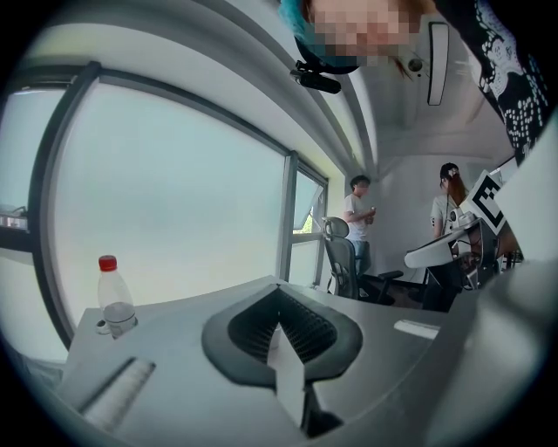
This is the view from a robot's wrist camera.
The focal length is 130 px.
What's the distance from my viewpoint to the spot at pixel x=326, y=285, in m? Maybe 1.87 m.
Of the spot at pixel x=200, y=243 and the spot at pixel x=331, y=209, is the latter farther from the camera? yes
Which is more close to camera, the spot at pixel x=333, y=220 or the spot at pixel x=159, y=217? The spot at pixel x=159, y=217 is closest.
What's the distance between the spot at pixel x=326, y=285 and the spot at pixel x=333, y=220, in m? About 1.38 m, straight-line.
